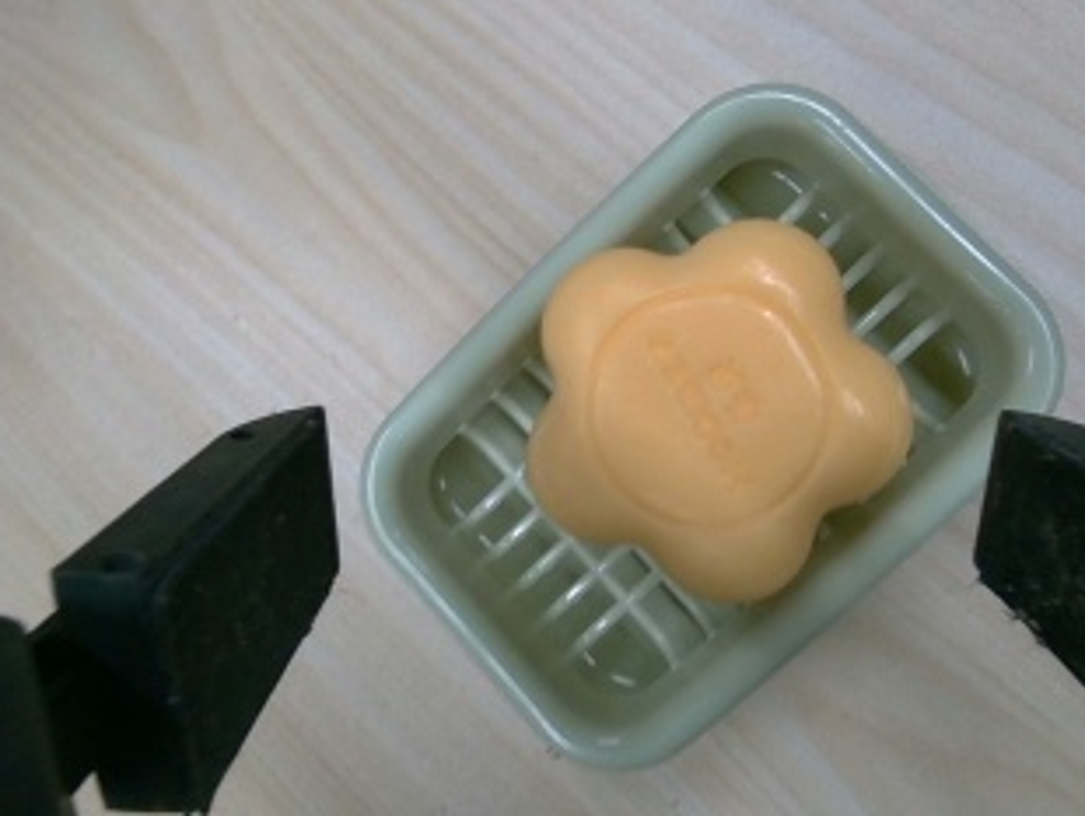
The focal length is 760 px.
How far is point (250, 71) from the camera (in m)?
0.193
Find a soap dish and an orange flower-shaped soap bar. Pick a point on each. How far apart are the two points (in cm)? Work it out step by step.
Soap dish: pixel (442, 436), depth ~ 15.8 cm
Orange flower-shaped soap bar: pixel (715, 404), depth ~ 12.2 cm
Difference across the image ~ 5.1 cm
Depth difference = 15.8 - 12.2 = 3.6 cm
Total distance = sqrt(difference across the image**2 + depth difference**2) = sqrt(5.1**2 + 3.6**2) = 6.2 cm
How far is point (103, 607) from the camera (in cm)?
6.0
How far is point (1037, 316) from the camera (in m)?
0.133
